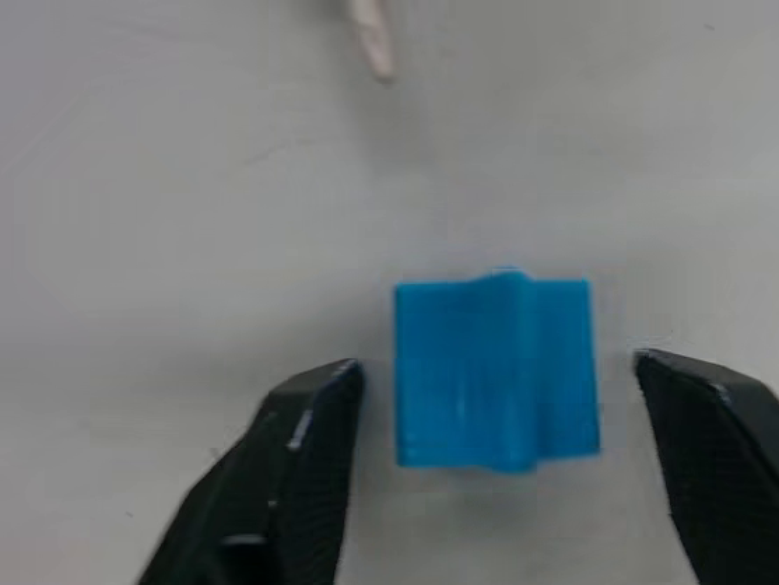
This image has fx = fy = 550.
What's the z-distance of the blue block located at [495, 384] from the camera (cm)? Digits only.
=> 8.6
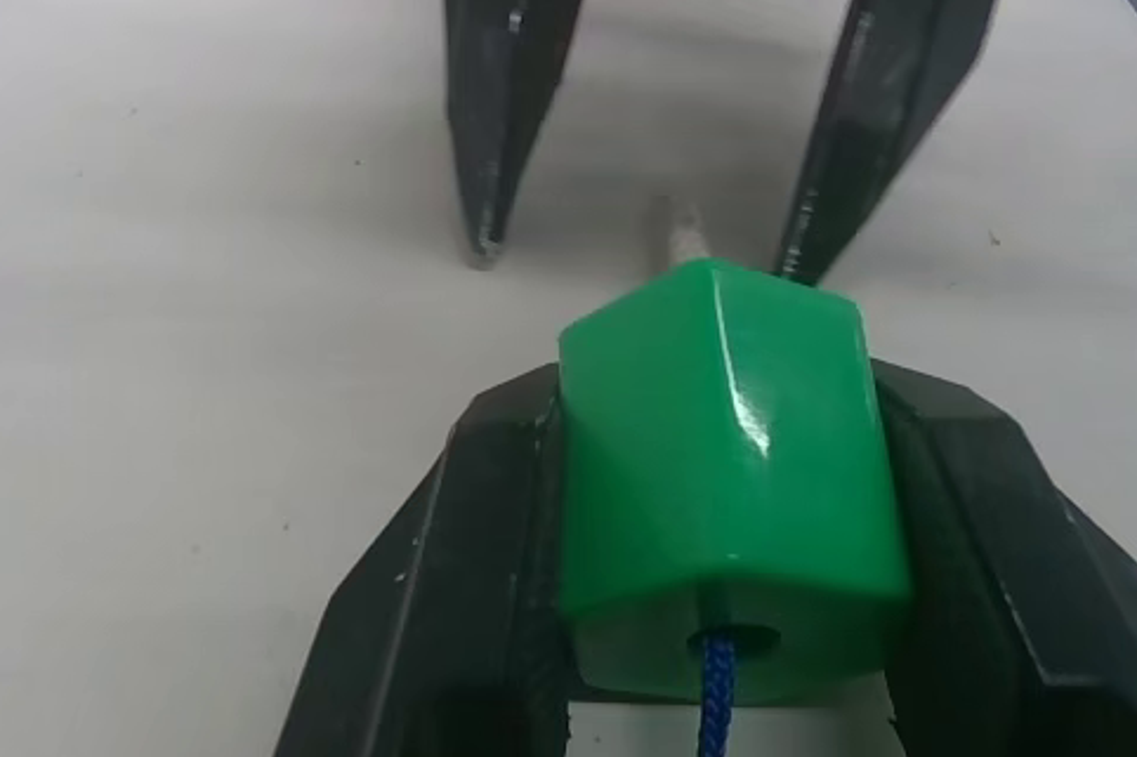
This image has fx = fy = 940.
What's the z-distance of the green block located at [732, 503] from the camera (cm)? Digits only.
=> 6.9
